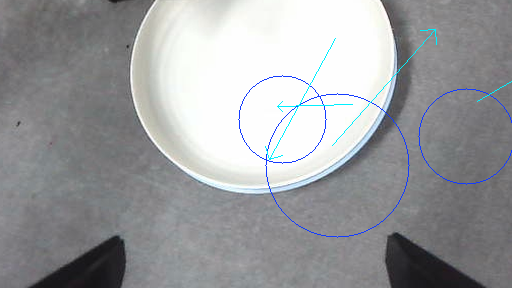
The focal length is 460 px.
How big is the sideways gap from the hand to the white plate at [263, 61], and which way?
0.6 cm right
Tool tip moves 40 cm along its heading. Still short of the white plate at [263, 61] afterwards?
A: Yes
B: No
B: No
